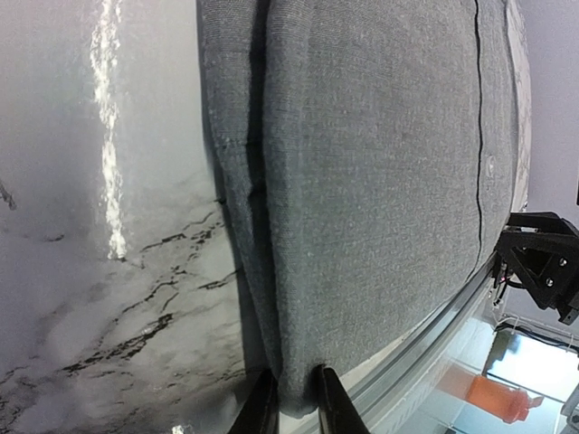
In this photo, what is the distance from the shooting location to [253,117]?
2.64 inches

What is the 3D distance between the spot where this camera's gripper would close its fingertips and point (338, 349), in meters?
0.019

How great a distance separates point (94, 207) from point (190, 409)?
6.3 cm

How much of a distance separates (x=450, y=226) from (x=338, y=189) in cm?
9.6

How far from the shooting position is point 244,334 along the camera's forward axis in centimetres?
8.3

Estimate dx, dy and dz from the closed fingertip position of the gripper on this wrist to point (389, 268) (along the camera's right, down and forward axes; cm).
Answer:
(3.6, -3.6, 2.1)

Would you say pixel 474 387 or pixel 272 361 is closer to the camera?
pixel 272 361

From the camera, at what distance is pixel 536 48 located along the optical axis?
16.33 inches

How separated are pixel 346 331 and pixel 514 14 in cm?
51.3

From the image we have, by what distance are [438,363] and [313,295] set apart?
23.0 centimetres

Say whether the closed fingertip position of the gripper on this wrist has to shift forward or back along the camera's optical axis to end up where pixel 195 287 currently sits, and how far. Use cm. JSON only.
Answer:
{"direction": "back", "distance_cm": 2.3}

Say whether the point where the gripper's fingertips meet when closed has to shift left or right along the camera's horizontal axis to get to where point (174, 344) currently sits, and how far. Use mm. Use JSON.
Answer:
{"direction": "left", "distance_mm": 31}

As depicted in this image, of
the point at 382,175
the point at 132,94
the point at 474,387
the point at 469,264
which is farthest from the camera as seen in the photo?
the point at 474,387

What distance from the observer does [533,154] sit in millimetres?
501

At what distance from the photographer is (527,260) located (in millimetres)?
216

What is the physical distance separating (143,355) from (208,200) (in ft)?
0.135

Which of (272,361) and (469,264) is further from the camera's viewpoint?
(469,264)

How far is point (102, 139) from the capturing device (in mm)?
50

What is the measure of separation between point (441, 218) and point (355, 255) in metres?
0.069

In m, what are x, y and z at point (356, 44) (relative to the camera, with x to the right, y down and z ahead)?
(0.019, -0.056, 0.083)

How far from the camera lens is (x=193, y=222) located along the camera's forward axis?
67mm

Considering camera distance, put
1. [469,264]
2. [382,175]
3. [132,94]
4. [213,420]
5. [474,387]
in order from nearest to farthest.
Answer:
[132,94]
[213,420]
[382,175]
[469,264]
[474,387]

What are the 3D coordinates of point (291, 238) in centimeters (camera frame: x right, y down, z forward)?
(-0.1, 0.4, 7.5)

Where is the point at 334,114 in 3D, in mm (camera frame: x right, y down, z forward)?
(11, -31, 83)

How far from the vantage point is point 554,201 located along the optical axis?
491 millimetres

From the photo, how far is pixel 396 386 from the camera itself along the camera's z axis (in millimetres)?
181

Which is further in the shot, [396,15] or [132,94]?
[396,15]
